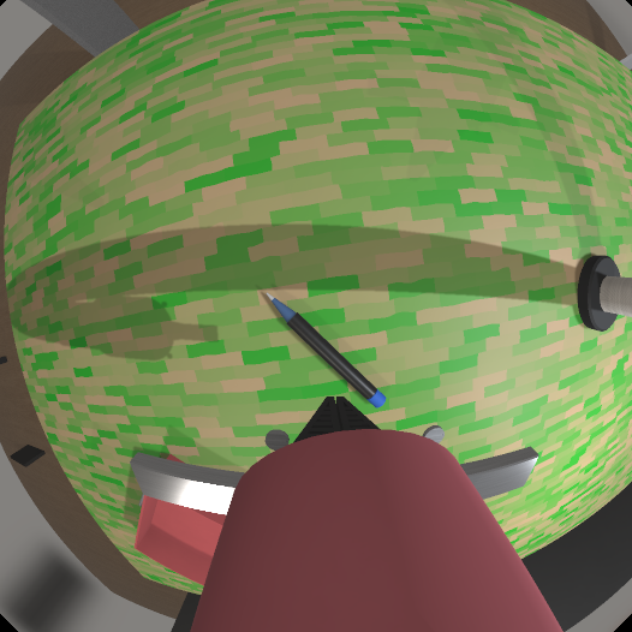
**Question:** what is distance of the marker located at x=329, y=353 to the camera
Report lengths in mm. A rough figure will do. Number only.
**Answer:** 216

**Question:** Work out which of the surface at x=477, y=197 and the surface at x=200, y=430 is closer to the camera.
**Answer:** surface at x=477, y=197

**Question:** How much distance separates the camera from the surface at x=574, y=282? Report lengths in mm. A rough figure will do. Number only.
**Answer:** 206

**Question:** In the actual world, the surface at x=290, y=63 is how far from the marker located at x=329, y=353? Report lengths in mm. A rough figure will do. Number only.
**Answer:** 285

